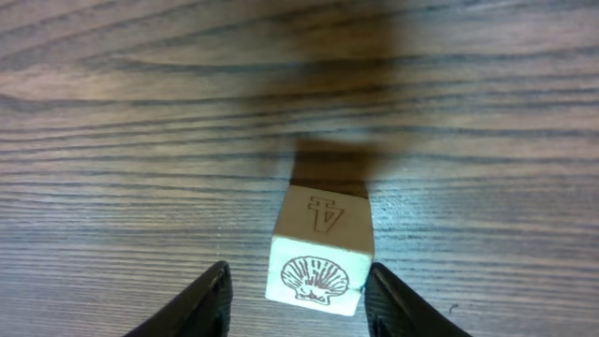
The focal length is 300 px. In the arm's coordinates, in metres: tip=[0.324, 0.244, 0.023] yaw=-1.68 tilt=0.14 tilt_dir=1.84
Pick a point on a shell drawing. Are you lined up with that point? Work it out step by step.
Shell drawing: pixel (313, 275)
Where the gripper would land: (296, 274)
Offset right in the picture ≈ 0.005 m
Offset up in the picture ≈ 0.000 m
Picture right, in the arm's axes = (cos(yaw), sin(yaw)) = (cos(-1.68), sin(-1.68)) = (-0.109, -0.994)
Picture up, in the arm's axes = (-sin(yaw), cos(yaw)) = (0.994, -0.109)
Move = offset right * picture right + offset up * picture up = 0.005 * (-0.109, -0.994) + 0.000 * (0.994, -0.109) = (-0.001, -0.005) m
Target = tip + move = (0.324, 0.244) + (-0.001, -0.005) = (0.323, 0.239) m
Length of the move = sqrt((-0.001)^2 + (-0.005)^2) = 0.005 m
Lined up (within 0.02 m)? 0.005 < 0.02, so yes
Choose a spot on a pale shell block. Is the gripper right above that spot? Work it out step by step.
Pale shell block: pixel (323, 240)
Where the gripper would land: (296, 274)
Offset right in the picture ≈ 0.008 m
Offset up in the picture ≈ 0.012 m
Picture right, in the arm's axes = (cos(yaw), sin(yaw)) = (cos(-1.68), sin(-1.68)) = (-0.109, -0.994)
Picture up, in the arm's axes = (-sin(yaw), cos(yaw)) = (0.994, -0.109)
Move = offset right * picture right + offset up * picture up = 0.008 * (-0.109, -0.994) + 0.012 * (0.994, -0.109) = (0.011, -0.009) m
Target = tip + move = (0.324, 0.244) + (0.011, -0.009) = (0.335, 0.235) m
Length of the move = sqrt(0.011^2 + (-0.009)^2) = 0.014 m
Lined up (within 0.02 m)? 0.014 < 0.02, so yes
